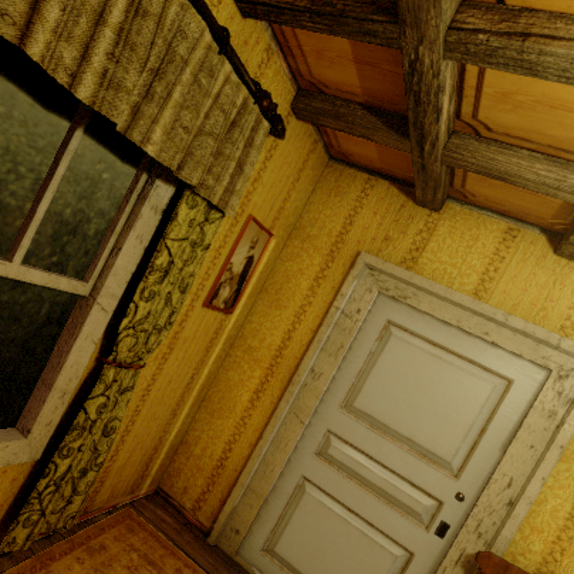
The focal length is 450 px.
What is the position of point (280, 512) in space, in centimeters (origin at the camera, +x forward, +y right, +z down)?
(318, -6, 159)

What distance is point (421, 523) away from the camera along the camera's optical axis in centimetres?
296

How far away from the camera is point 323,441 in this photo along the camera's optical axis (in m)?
3.22

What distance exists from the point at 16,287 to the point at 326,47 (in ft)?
5.66

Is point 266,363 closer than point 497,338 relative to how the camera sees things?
No

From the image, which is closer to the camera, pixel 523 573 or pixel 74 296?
pixel 74 296

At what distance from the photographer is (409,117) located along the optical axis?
2177mm

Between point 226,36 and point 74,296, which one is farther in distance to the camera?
point 74,296

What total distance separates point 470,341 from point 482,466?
0.76m

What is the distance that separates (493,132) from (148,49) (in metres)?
1.61

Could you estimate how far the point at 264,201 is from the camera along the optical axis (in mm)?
2915

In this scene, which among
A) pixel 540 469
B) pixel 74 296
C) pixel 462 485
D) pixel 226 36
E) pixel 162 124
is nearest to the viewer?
pixel 162 124

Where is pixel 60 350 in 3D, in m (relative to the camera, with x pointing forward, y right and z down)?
(1.94, -1.03, 0.29)

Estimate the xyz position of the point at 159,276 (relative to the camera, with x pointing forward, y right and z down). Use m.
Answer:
(2.07, -0.60, -0.05)

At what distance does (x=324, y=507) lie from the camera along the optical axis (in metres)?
3.11

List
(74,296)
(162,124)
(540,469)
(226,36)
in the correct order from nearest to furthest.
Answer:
1. (162,124)
2. (226,36)
3. (74,296)
4. (540,469)

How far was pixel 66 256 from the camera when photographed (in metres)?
1.79

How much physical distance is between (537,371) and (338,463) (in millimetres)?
1349

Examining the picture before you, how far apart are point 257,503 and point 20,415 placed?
1.87m

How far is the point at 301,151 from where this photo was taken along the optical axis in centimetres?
306

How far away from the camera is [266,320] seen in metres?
3.42

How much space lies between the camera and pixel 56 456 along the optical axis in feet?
6.55

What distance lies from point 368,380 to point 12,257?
7.80 ft
